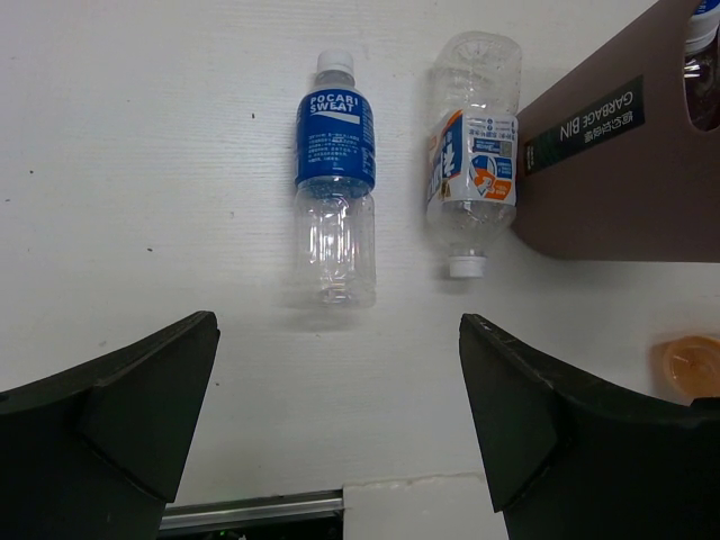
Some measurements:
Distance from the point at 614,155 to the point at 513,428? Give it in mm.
Roughly 225 millimeters
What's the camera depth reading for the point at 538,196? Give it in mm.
Roughly 348 millimeters
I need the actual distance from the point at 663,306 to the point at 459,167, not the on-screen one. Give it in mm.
Roughly 283 millimeters
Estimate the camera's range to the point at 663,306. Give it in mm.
Roughly 447 millimeters
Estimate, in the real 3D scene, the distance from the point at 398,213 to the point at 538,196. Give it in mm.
Roughly 116 millimeters
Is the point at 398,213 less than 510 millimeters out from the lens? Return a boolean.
True
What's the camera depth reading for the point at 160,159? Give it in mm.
Roughly 357 millimeters
